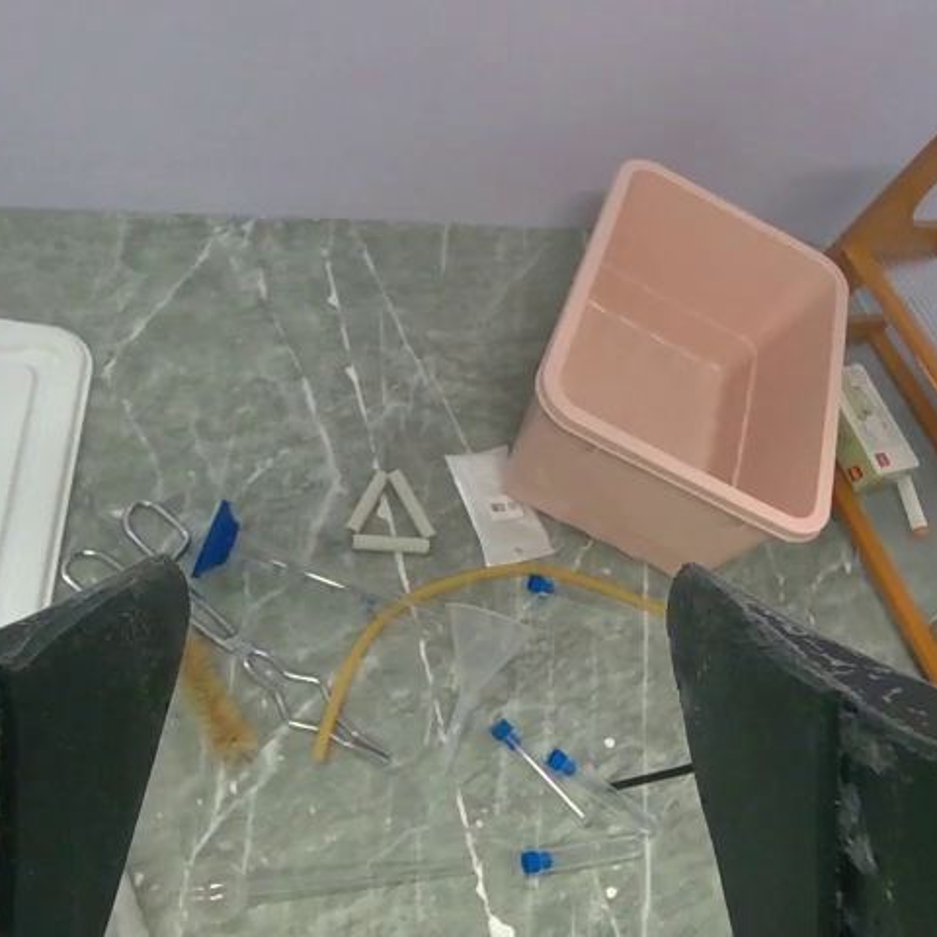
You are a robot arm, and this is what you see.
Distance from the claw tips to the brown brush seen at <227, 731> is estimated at 39.0 cm.
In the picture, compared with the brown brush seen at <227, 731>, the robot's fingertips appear higher.
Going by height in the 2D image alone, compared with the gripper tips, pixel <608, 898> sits lower.
